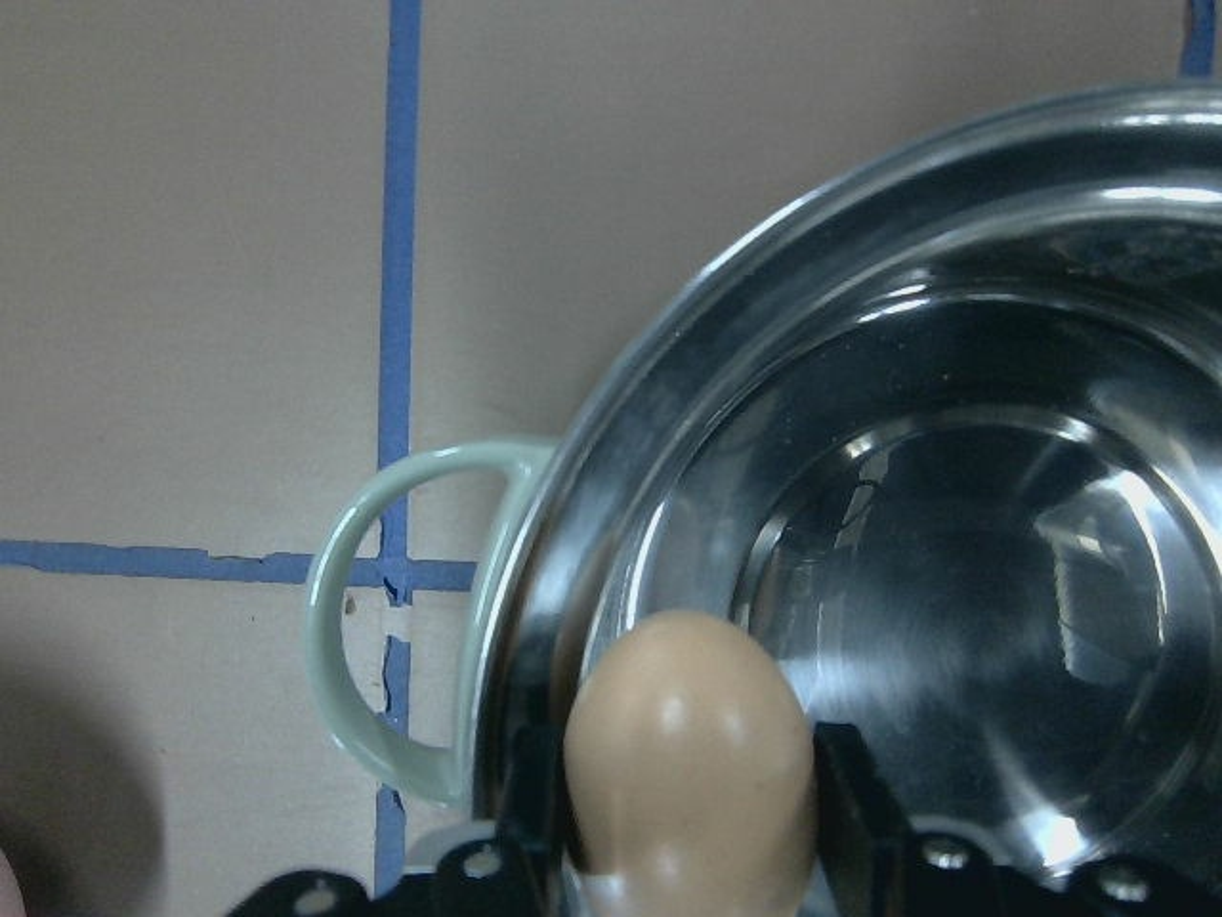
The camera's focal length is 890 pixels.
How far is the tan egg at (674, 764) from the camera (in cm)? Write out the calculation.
Physical size ≈ 4.0 cm
Opposite edges: (566, 764), (812, 764)
Size in pixels = 812 − 566 = 246 px
Depth = focal length × physical size / size in pixels = 890 × 4.0 / 246 = 14.5 cm
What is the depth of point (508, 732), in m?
0.16
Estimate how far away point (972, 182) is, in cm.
15.1
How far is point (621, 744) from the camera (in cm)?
13.9
